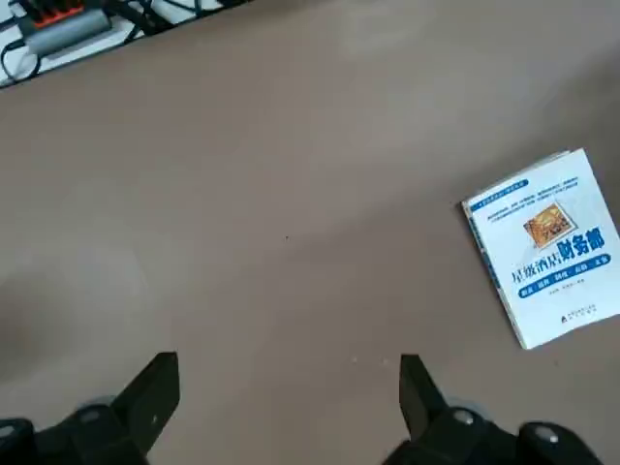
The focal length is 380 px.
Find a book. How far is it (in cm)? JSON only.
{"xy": [545, 234], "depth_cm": 52.0}
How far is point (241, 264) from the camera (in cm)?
49.4
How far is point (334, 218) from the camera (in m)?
0.51
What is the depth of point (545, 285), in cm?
52.4
